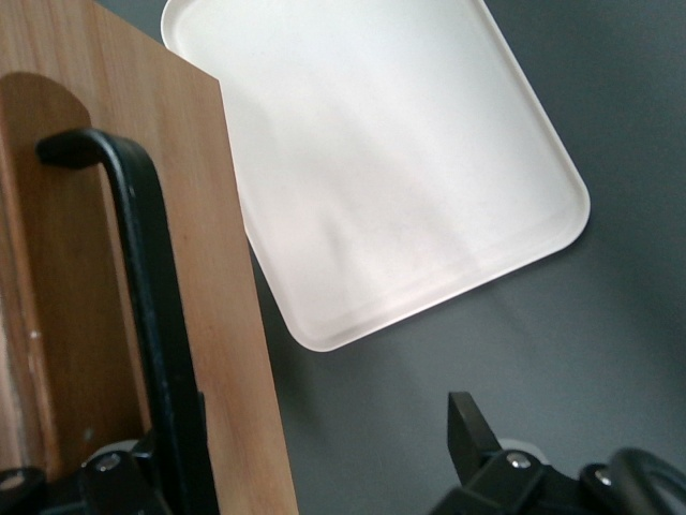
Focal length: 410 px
measured depth of the spot at (x=592, y=393) = 30.9 cm
estimated depth of the handle = 10.0 cm
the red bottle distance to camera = not in frame
closer one (the spot at (x=622, y=342), the spot at (x=420, y=426)) = the spot at (x=622, y=342)
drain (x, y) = no drain visible
